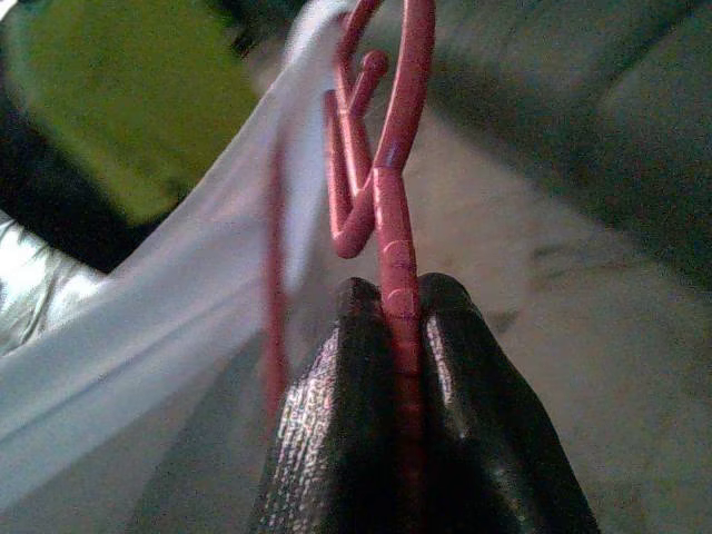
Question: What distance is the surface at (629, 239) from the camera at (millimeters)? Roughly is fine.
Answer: 787

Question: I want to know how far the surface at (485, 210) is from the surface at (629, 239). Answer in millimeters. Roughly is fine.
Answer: 262

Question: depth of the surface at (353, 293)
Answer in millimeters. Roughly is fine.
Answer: 80

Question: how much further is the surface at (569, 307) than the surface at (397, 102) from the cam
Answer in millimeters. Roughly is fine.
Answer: 706

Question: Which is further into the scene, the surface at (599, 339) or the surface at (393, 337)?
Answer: surface at (599, 339)

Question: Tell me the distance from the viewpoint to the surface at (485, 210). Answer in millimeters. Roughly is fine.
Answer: 913

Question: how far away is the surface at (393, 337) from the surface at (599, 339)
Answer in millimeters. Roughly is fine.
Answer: 835

